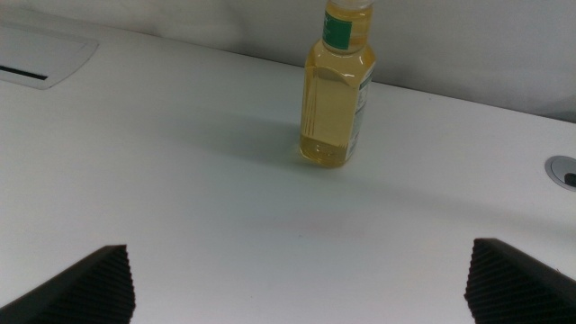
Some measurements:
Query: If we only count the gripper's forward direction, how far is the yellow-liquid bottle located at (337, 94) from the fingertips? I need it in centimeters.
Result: 28.5 centimeters
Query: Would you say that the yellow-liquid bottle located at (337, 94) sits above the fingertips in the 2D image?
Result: Yes
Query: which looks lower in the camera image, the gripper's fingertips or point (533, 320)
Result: Point (533, 320)
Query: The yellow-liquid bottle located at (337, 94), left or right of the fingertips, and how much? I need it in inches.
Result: Right by 1.6 inches
